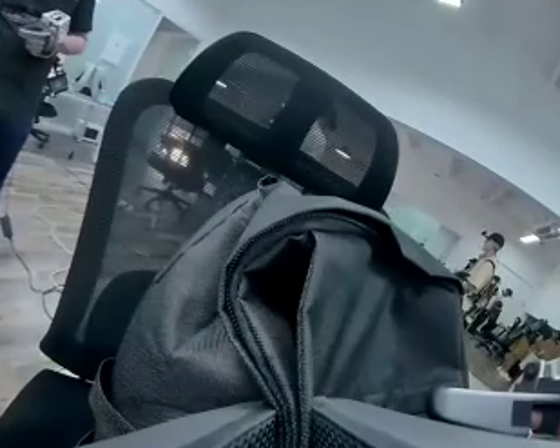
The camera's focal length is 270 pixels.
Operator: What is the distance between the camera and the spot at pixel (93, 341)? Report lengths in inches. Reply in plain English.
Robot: The spot at pixel (93, 341) is at a depth of 15.3 inches.
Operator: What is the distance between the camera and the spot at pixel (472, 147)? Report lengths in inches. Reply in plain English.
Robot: The spot at pixel (472, 147) is at a depth of 98.6 inches.
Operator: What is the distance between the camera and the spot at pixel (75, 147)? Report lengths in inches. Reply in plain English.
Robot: The spot at pixel (75, 147) is at a depth of 120.9 inches.
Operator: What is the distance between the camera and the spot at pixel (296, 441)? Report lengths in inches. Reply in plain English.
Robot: The spot at pixel (296, 441) is at a depth of 3.4 inches.
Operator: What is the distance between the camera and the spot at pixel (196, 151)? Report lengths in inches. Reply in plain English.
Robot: The spot at pixel (196, 151) is at a depth of 16.2 inches.
